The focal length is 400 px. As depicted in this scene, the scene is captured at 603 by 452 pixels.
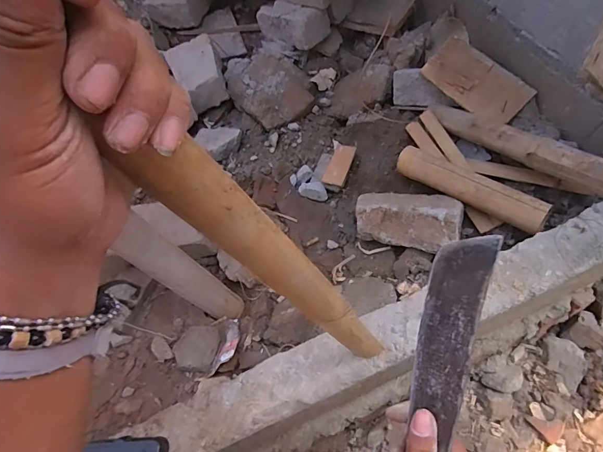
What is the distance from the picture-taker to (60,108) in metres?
0.137

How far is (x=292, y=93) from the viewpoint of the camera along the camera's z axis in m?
0.956

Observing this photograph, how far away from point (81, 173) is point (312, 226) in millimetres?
649

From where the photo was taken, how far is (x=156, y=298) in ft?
2.607

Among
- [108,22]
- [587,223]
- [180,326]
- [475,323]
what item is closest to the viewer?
[108,22]

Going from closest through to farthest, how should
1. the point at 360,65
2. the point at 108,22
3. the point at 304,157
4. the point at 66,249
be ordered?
the point at 108,22
the point at 66,249
the point at 304,157
the point at 360,65

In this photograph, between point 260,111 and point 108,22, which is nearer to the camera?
point 108,22

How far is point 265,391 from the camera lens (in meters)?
0.506

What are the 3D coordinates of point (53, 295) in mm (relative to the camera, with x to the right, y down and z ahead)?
(-106, 30, 182)

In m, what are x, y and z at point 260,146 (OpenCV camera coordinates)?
(-0.094, -0.183, 0.932)

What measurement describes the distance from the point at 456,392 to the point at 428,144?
594mm

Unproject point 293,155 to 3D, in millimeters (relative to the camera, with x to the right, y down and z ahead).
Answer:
(-15, -156, 884)

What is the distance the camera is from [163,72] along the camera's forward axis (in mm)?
156

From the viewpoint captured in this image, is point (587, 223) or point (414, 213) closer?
point (587, 223)

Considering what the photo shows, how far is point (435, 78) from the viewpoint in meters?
0.811

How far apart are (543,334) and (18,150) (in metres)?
0.829

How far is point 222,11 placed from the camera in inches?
47.51

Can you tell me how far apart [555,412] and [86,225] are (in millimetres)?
807

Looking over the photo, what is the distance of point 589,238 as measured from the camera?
0.511m

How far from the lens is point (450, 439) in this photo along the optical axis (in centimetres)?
29.7

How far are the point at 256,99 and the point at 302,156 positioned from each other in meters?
0.204

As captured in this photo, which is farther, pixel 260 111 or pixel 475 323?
pixel 260 111

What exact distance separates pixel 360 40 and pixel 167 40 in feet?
1.892
